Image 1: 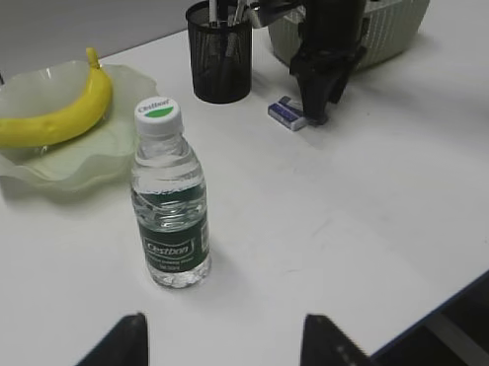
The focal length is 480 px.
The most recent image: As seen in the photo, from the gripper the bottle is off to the left.
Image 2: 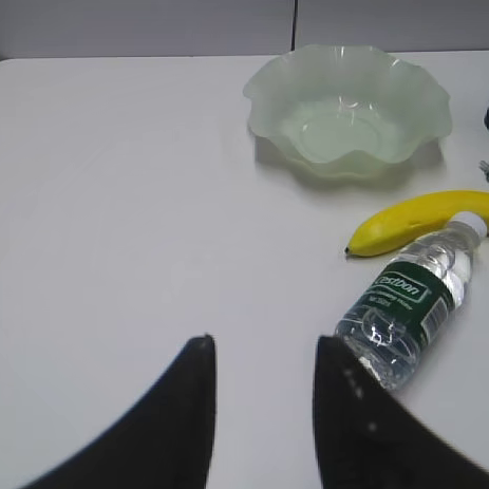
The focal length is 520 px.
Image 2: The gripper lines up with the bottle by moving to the right.
